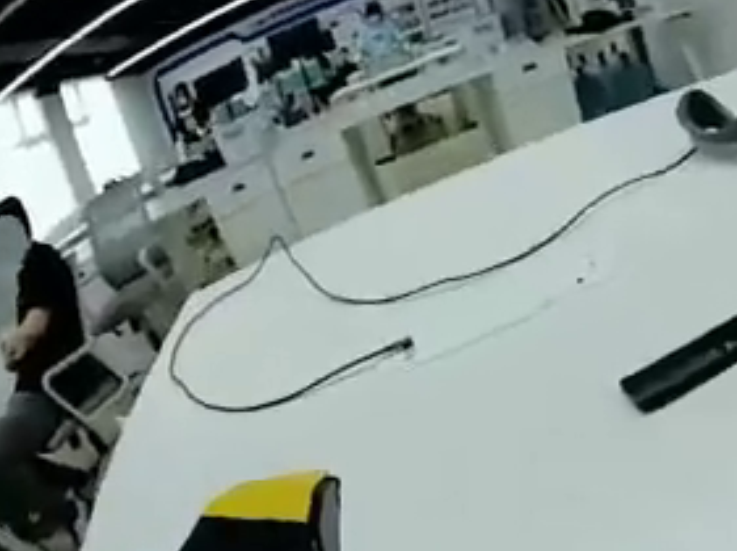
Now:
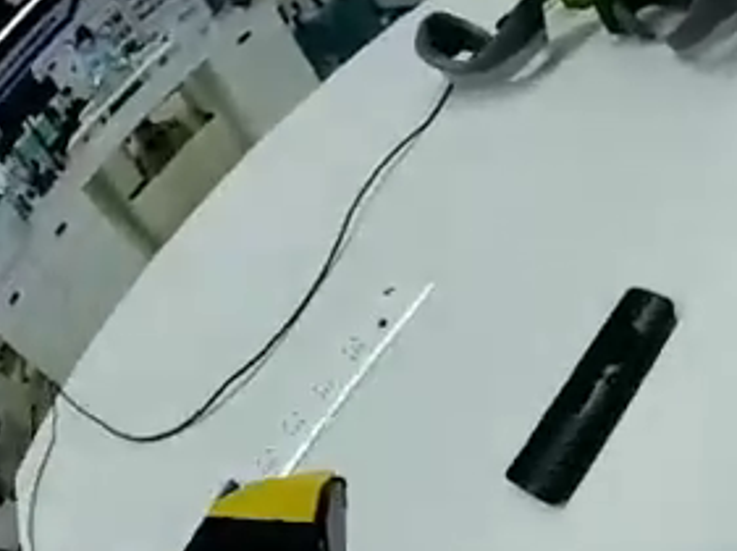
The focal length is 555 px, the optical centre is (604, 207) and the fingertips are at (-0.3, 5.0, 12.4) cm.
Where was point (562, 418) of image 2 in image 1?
[677, 361]
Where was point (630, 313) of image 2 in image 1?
out of view
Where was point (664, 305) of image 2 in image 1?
out of view
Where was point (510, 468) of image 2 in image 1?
[624, 379]
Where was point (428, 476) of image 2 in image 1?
[561, 376]
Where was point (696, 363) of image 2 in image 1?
out of view
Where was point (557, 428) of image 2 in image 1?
[670, 366]
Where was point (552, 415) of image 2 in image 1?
[670, 358]
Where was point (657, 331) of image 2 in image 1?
out of view
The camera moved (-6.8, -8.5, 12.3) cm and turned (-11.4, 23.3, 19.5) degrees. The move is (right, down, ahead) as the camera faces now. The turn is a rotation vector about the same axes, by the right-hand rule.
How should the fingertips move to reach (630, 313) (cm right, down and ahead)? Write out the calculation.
In image 1: out of view, so can't triangulate
Depth ≈ 35.0 cm
Right of the camera = (x - centre x) · depth / focal length = (630 - 604) · 35.0 / 555 = 1.6 cm
Down from the camera = (y - centre y) · depth / focal length = (313 - 207) · 35.0 / 555 = 6.7 cm
Offset = (right, down, depth) - fingertips = (1.6, 6.7, 35.0) - (-0.3, 5.0, 12.4) = (1.9, 1.7, 22.6) cm
Between the fingers? no
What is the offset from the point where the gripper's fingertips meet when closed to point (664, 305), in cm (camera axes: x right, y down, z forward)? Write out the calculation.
In image 1: out of view, so can't triangulate
Depth ≈ 34.9 cm
Right of the camera = (x - centre x) · depth / focal length = (664 - 604) · 34.9 / 555 = 3.8 cm
Down from the camera = (y - centre y) · depth / focal length = (305 - 207) · 34.9 / 555 = 6.2 cm
Offset = (right, down, depth) - fingertips = (3.8, 6.2, 34.9) - (-0.3, 5.0, 12.4) = (4.1, 1.2, 22.5) cm
Between the fingers? no
